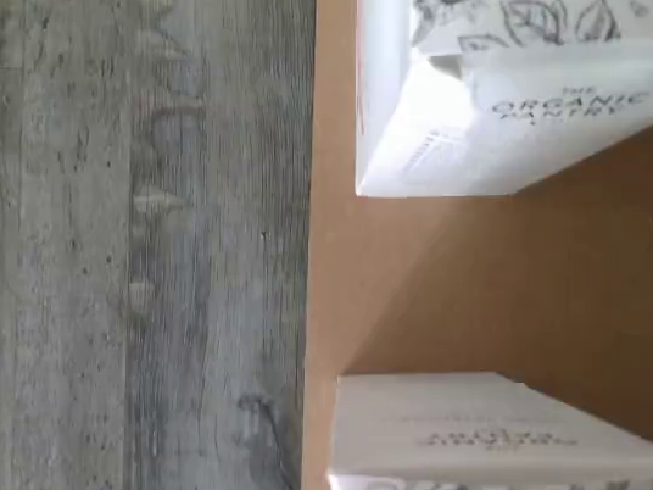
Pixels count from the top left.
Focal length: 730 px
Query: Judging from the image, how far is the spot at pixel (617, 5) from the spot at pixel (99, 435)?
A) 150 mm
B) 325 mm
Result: B
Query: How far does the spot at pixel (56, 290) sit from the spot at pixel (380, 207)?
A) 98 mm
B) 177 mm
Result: B
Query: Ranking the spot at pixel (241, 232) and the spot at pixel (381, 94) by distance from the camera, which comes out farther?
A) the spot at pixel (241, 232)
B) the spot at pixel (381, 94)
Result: A
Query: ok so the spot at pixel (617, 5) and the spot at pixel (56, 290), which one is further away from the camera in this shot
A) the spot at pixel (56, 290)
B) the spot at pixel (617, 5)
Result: A
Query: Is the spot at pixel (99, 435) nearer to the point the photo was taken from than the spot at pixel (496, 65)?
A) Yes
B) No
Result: B
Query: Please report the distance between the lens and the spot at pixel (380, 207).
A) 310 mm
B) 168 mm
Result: A
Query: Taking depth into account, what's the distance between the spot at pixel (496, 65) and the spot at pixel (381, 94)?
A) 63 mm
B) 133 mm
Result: A
